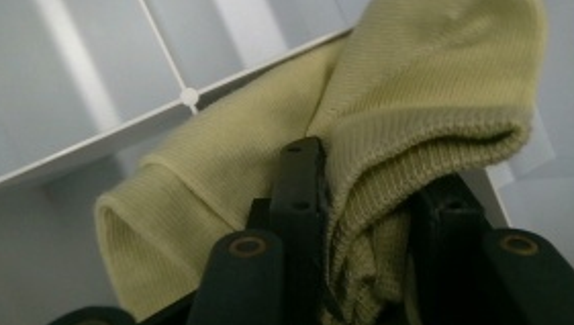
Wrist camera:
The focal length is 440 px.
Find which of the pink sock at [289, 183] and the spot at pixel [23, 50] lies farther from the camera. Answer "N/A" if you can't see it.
N/A
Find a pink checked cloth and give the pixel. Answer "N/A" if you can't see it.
N/A
